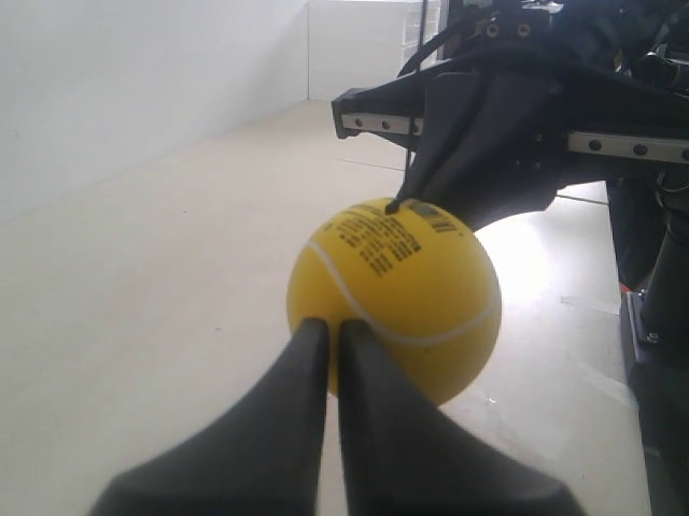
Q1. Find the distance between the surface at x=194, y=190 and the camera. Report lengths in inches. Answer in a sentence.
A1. The surface at x=194, y=190 has a depth from the camera of 30.2 inches.

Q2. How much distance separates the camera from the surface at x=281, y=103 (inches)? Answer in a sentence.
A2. From the lens, the surface at x=281, y=103 is about 46.8 inches away.

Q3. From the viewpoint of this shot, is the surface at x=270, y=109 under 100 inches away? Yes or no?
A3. yes

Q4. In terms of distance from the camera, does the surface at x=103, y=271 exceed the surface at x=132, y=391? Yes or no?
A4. yes

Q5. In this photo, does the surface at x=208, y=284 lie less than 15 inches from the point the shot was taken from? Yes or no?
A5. no

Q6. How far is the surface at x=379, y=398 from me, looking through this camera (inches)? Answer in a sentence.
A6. The distance from the camera to the surface at x=379, y=398 is 3.2 inches.

